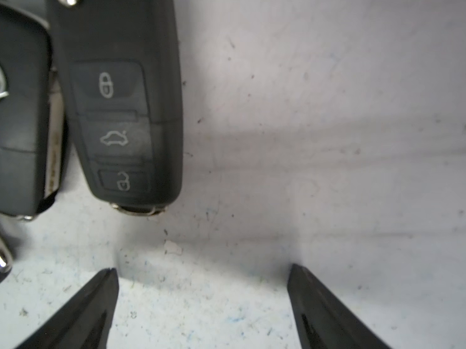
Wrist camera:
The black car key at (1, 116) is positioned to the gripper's left.
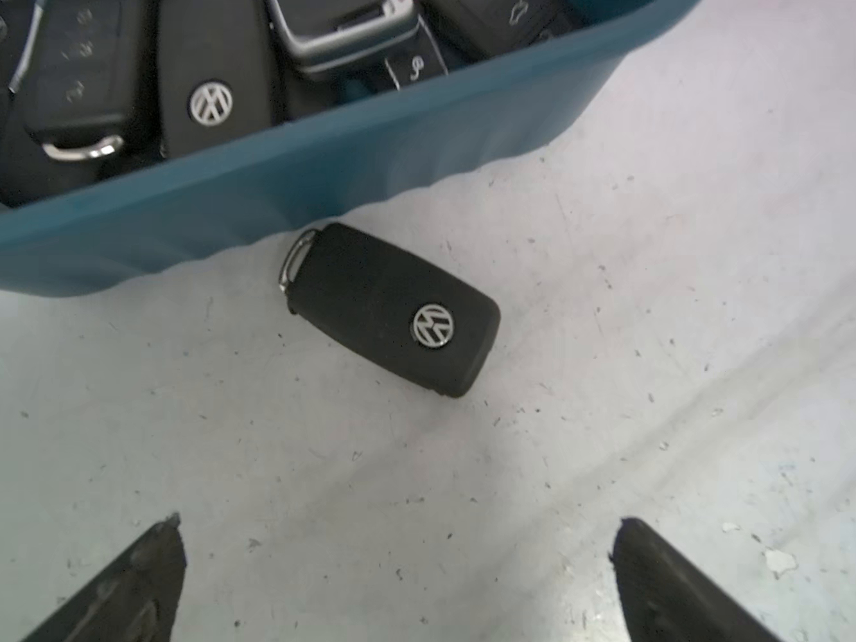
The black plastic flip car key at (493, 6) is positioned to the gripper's right.
